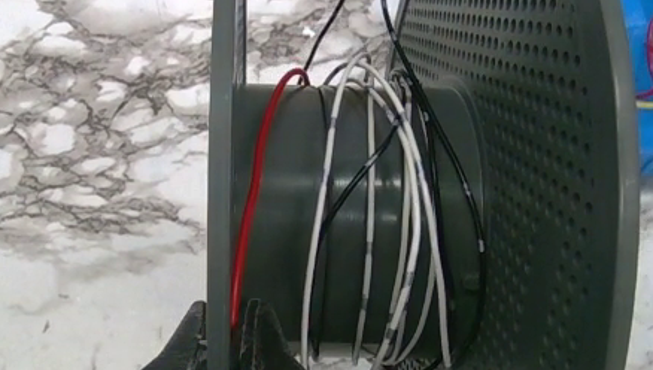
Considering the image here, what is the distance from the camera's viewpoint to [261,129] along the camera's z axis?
0.158m

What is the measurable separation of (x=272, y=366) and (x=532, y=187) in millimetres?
67

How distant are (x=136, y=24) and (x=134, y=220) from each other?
136 millimetres

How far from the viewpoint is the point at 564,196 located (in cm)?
12.3

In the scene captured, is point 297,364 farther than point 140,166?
No

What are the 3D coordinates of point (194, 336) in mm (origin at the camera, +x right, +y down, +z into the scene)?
(-24, 27, 112)

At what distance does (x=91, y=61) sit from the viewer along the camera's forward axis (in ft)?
1.341

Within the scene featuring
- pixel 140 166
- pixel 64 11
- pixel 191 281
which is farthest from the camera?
pixel 64 11

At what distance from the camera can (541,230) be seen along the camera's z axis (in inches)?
5.11

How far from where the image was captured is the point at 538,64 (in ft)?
0.441

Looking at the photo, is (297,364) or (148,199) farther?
(148,199)

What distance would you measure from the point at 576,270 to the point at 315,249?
0.057 metres

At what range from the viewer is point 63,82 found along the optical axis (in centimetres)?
40.2

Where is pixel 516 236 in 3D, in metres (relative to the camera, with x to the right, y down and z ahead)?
(0.040, 0.011, 0.140)

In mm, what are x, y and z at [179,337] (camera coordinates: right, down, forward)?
(-27, 28, 113)

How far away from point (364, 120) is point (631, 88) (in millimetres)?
67

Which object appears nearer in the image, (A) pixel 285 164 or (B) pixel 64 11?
(A) pixel 285 164

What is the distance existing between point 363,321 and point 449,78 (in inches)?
2.82

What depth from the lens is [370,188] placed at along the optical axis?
154mm

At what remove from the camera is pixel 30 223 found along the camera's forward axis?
0.365 metres

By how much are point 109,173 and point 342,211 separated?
0.263 m

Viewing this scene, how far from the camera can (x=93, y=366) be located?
13.18 inches

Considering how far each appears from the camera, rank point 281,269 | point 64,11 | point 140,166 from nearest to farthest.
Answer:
point 281,269 → point 140,166 → point 64,11
